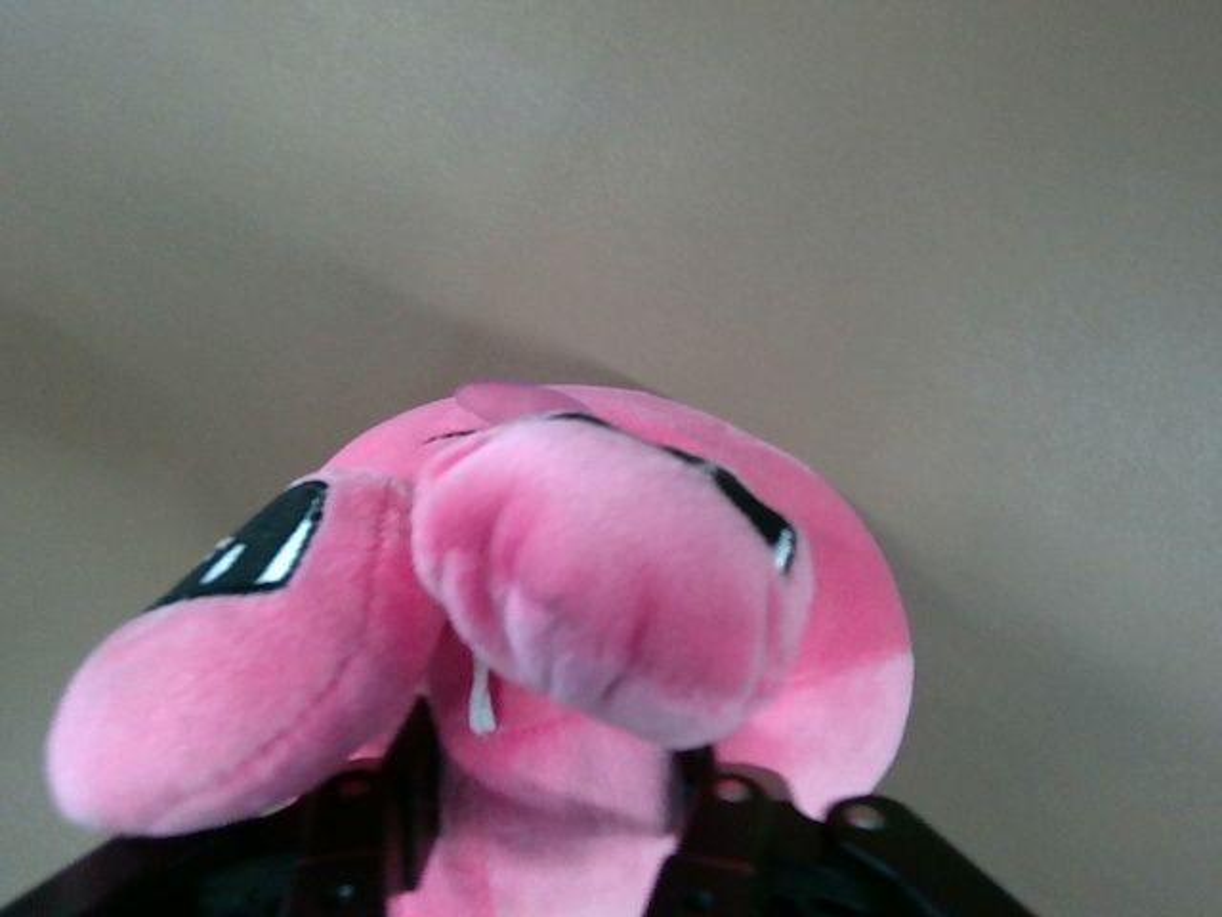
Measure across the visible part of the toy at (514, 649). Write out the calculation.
Real size ≈ 18.4 cm
Edges: (96, 649), (907, 649)
Size in the image = 907 − 96 = 811 px
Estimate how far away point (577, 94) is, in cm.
23.9
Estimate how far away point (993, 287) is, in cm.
23.6
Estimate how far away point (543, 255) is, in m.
0.251
